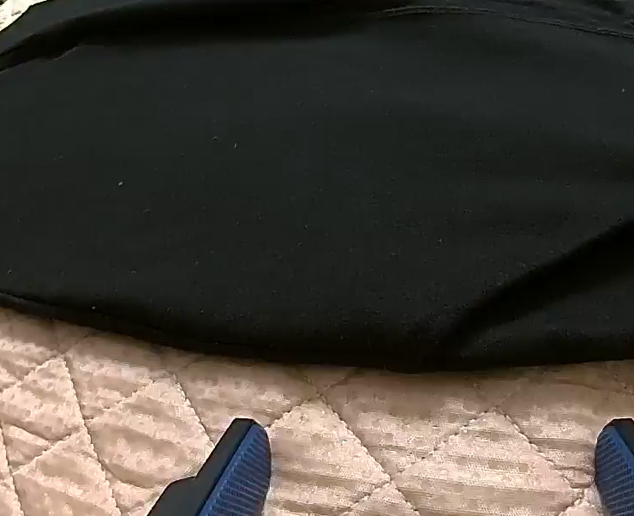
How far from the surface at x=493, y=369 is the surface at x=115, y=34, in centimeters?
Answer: 28.6 centimeters.
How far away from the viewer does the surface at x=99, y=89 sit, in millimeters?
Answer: 246 millimeters.
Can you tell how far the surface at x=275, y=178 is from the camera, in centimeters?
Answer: 16.9 centimeters.
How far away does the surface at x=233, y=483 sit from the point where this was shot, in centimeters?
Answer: 9.4 centimeters.
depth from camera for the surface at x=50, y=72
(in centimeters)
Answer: 28.1 centimeters.
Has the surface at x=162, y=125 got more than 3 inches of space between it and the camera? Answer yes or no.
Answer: Yes.
